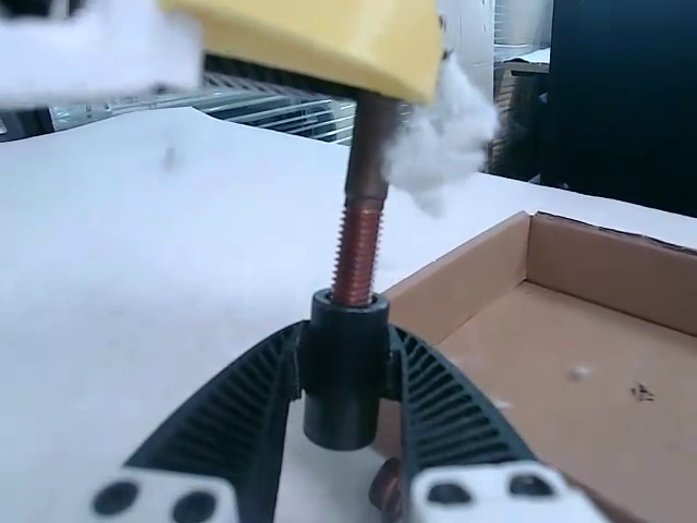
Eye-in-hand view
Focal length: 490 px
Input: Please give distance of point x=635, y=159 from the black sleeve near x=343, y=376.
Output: Around 601mm
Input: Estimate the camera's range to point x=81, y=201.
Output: Around 377mm
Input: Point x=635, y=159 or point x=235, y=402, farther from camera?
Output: Point x=635, y=159
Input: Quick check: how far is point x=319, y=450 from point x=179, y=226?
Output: Around 217mm
